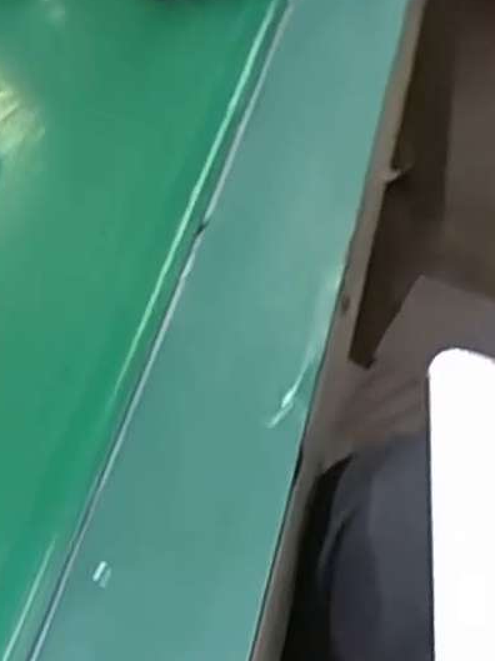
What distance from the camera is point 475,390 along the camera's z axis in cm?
24.3

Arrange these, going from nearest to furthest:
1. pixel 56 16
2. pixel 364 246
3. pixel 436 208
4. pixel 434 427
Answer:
pixel 434 427 → pixel 364 246 → pixel 56 16 → pixel 436 208

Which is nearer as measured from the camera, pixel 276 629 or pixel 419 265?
pixel 276 629

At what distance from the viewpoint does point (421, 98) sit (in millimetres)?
1371

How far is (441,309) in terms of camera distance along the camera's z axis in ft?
3.830

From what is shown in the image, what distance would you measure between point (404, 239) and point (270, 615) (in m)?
0.998

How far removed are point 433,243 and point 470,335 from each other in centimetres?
13.8

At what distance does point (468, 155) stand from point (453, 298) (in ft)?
1.190

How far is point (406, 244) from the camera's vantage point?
1207 mm

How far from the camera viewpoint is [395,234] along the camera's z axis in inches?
47.08

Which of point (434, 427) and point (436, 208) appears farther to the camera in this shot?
point (436, 208)

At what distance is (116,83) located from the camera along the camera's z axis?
50.5 centimetres

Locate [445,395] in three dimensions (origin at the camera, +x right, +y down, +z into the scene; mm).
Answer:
(55, 18, 244)

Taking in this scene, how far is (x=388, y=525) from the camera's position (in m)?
0.241

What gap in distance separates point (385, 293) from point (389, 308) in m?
0.025

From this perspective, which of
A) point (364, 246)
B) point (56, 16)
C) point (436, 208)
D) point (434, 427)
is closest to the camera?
point (434, 427)

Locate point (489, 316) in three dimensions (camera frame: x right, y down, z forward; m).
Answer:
(0.323, -0.018, 1.166)

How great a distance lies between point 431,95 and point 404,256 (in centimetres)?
32.1

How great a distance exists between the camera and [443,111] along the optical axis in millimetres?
1394

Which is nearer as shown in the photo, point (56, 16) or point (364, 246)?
point (364, 246)

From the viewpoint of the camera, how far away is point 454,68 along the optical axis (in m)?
1.361

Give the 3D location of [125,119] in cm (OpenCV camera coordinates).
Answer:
(-7.1, -12.4, 52.3)

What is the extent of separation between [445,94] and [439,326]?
435mm
